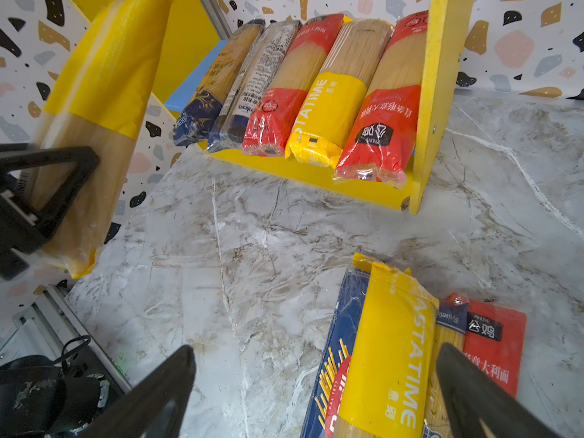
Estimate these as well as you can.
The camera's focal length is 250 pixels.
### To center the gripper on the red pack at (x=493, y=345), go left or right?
right

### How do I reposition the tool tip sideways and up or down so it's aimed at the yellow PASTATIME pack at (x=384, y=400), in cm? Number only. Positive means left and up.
[-6.6, -16.6]

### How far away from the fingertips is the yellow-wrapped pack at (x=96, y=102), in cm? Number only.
27.4

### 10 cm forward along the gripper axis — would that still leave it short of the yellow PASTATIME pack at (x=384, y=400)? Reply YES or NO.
NO.

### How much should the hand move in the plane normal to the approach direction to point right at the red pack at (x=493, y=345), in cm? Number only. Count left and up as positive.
[-19.6, -15.2]

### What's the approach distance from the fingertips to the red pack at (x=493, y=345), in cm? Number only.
11.6

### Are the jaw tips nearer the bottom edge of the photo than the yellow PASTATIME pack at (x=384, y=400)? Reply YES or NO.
NO.

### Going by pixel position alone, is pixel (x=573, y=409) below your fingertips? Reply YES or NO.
YES.

